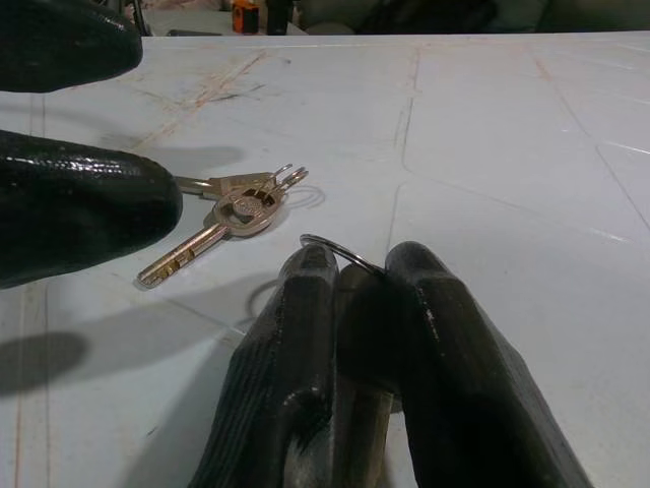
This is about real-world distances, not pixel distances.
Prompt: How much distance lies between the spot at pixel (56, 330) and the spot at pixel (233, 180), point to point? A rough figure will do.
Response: 0.08 m

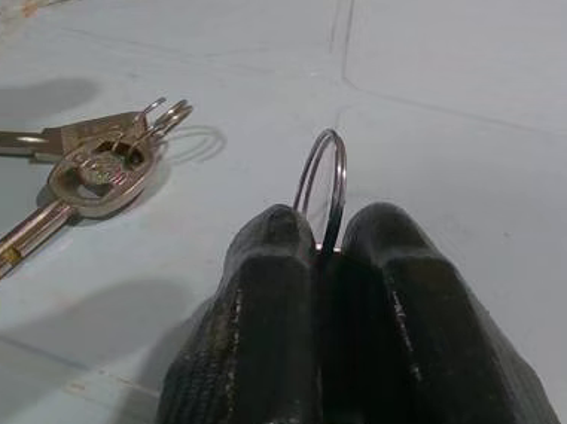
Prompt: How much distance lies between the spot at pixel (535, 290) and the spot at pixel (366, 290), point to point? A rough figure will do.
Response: 0.07 m

